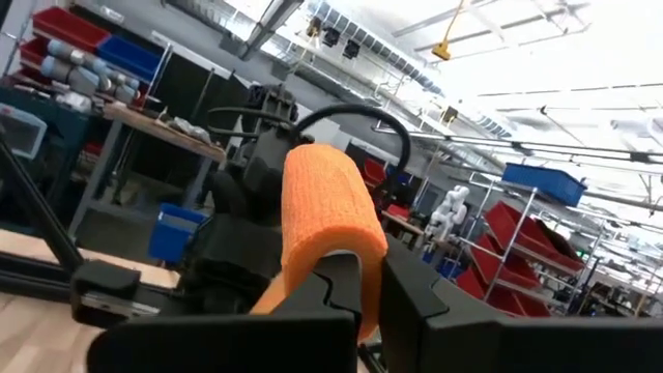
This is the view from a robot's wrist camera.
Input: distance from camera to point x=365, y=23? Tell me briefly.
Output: The picture puts point x=365, y=23 at a depth of 3.7 m.
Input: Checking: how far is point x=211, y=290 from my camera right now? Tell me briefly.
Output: The camera depth at point x=211, y=290 is 0.2 m.
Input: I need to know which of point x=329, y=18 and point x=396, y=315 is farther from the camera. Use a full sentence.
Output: Of point x=329, y=18 and point x=396, y=315, the camera is farther from point x=329, y=18.
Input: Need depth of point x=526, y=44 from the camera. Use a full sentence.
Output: Relative to the camera, point x=526, y=44 sits at a depth of 3.3 m.
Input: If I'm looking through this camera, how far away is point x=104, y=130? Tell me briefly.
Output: Point x=104, y=130 is at a depth of 2.2 m.
